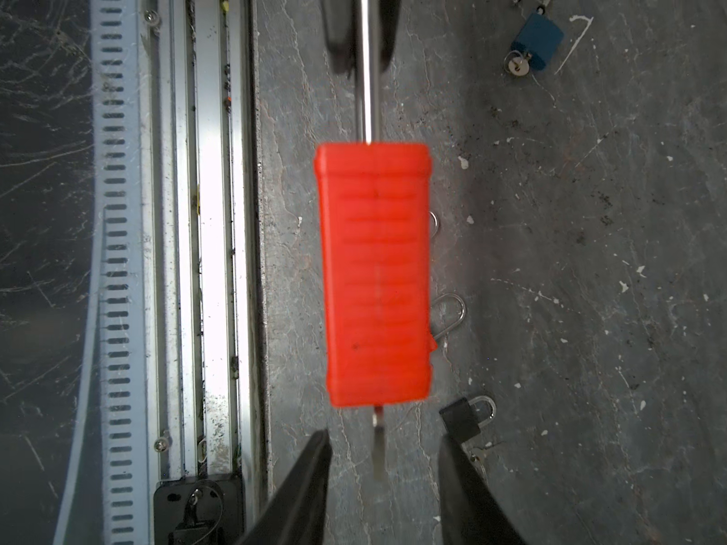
1. Turn the image a quarter turn anticlockwise: which of the blue padlock at (540, 37) or the black padlock at (458, 415) is then nearer the right-hand edge?
the black padlock
2. If you had to nudge the black padlock at (458, 415) out of the gripper's reach, which direction, left or right, in the camera frame would you nudge it?
right
3. To put the blue padlock at (540, 37) at the image centre by sliding the object itself, should it move left or right?
left
